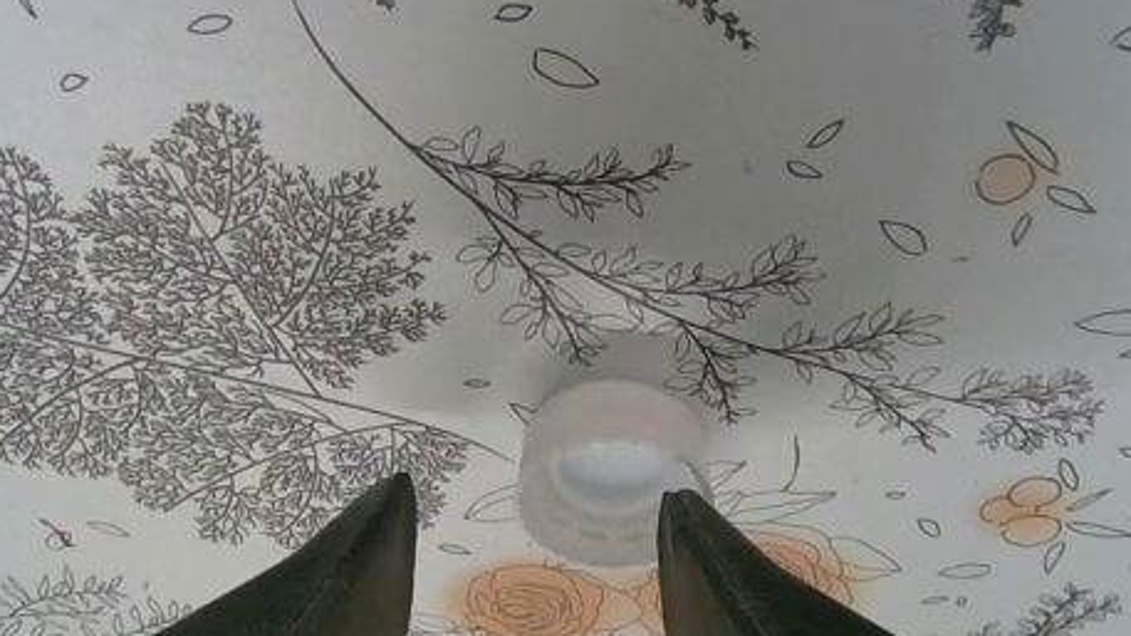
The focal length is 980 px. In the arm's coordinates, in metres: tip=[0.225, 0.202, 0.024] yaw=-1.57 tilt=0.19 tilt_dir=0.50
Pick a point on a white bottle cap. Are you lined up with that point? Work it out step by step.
White bottle cap: pixel (612, 461)
Where the gripper would land: (542, 453)
Error right in the picture ≈ 0.011 m
Error up in the picture ≈ -0.003 m
Picture right, in the arm's axes = (cos(yaw), sin(yaw)) = (cos(-1.57), sin(-1.57)) = (0.001, -1.000)
Picture up, in the arm's axes = (-sin(yaw), cos(yaw)) = (1.000, 0.001)
Move = error right × picture right + error up × picture up = 0.011 × (0.001, -1.000) + (-0.003) × (1.000, 0.001) = (-0.003, -0.011) m
Target = tip + move = (0.225, 0.202) + (-0.003, -0.011) = (0.222, 0.191) m
Length of the move = √((-0.003)² + (-0.011)²) = 0.011 m
Lined up (within 0.02 m)? 0.011 < 0.02, so yes
